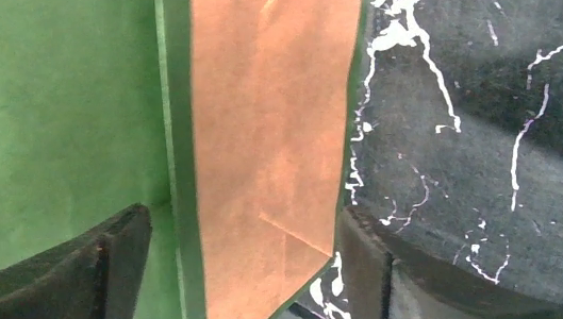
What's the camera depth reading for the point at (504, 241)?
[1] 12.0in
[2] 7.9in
[2]
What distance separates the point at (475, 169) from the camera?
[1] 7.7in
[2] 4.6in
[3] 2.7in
[1]
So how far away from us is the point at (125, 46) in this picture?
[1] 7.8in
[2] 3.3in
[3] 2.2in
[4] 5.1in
[4]
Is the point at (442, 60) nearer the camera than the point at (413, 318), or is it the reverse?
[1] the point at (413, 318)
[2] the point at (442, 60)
[1]
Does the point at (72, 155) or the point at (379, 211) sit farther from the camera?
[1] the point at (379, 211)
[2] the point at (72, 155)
[1]
